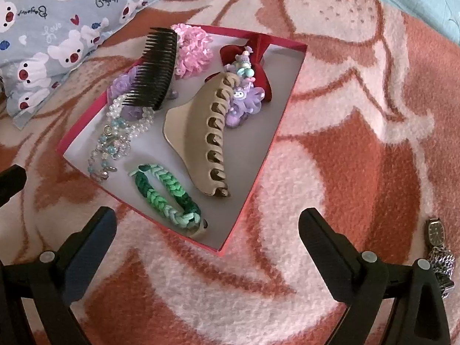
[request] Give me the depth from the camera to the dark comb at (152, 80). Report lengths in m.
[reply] approximately 0.253 meters
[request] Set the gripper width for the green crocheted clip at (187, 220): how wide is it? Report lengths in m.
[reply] approximately 0.030 meters
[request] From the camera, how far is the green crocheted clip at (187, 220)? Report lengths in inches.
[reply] approximately 6.7 inches
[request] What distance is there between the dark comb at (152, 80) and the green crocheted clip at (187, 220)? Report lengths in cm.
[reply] approximately 16.4 centimeters
